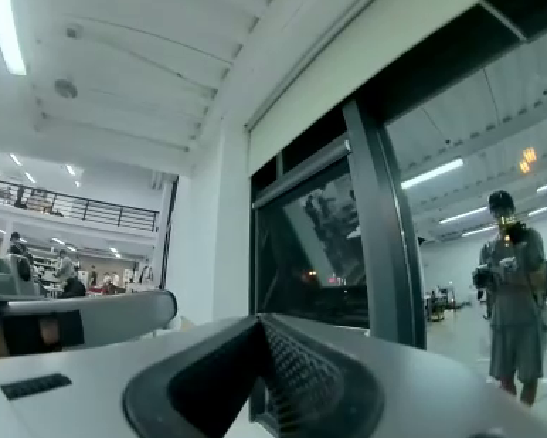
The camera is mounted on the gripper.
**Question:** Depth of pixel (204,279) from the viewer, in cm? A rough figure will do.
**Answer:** 137 centimetres

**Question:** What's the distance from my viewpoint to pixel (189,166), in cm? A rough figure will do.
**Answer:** 251 centimetres

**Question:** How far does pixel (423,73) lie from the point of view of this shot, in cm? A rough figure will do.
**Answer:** 73 centimetres

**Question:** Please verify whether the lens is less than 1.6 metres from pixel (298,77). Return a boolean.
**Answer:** True

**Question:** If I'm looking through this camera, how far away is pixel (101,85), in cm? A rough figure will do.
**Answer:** 135 centimetres

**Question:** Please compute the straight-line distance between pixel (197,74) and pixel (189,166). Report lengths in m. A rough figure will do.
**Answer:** 1.25 metres

